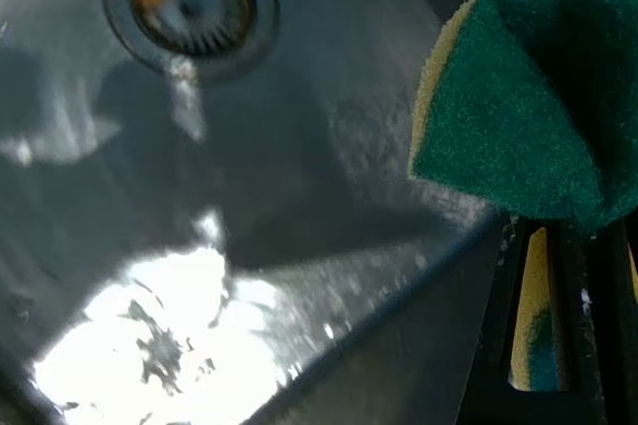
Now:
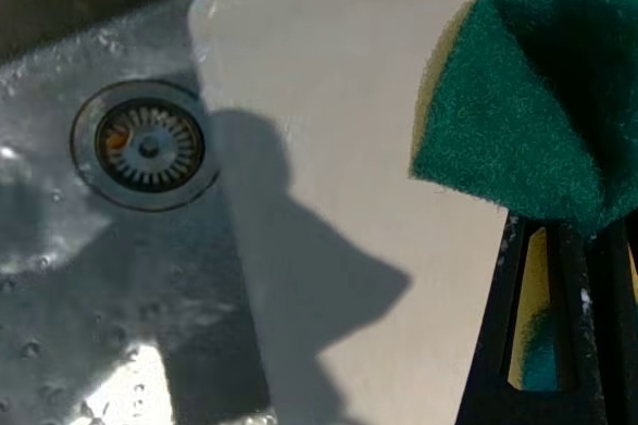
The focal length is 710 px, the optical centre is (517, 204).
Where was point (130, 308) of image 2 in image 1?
[177, 200]
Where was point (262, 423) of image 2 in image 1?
[322, 331]
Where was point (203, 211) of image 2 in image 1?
[254, 89]
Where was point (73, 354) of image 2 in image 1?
[116, 244]
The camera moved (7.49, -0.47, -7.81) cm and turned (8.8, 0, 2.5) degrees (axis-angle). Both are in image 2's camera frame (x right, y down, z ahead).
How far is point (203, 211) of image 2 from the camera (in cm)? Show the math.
In image 1: (254, 89)
Lens distortion: small
Corrected for the turn = (254, 89) rotated by (-8.8, 0, -2.5) degrees = (255, 210)
Disparity in x = 255 − 203 = 52 px
Pixels from centre = 255 − 517 = -262 px
Depth = (focal length × move right − pixels from centre × move ahead) / disparity = (710 × 7.49 − (-262) × (-7.81)) / 52 = (5317.9 − 2046.22) / 52 = 3271.68 / 52 = 62.9 cm
